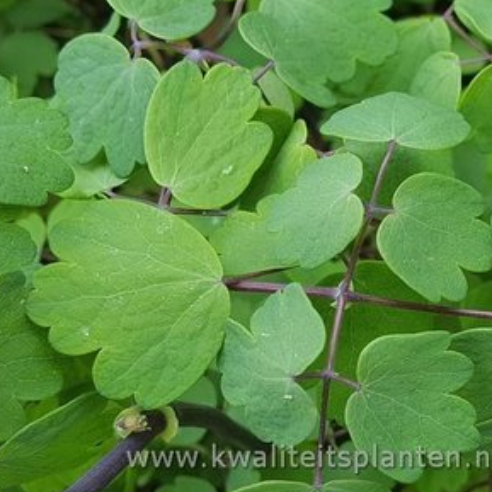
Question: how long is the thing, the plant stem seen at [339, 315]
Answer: That's around 5cm.

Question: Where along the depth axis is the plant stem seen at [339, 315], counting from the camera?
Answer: 21cm from the camera.

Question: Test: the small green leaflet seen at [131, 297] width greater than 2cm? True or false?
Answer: true

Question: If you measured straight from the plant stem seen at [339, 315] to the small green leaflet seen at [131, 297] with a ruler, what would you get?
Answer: Just about 3cm.

